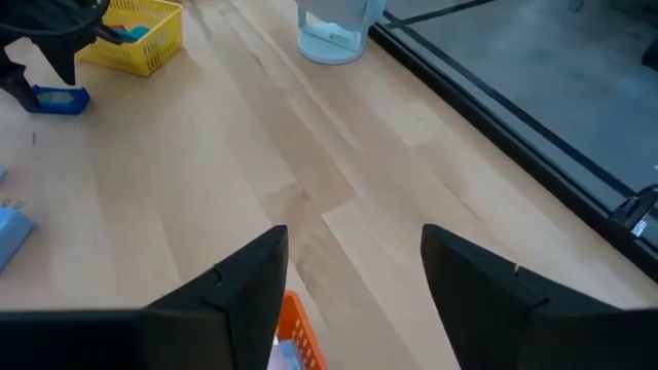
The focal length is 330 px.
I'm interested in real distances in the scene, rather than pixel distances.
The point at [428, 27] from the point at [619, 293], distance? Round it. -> Looks like 91 inches.
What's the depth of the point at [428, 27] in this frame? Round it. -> Looks like 89 inches.
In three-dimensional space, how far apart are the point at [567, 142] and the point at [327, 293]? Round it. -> Looks like 73 inches.
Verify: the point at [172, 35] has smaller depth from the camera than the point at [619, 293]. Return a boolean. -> false
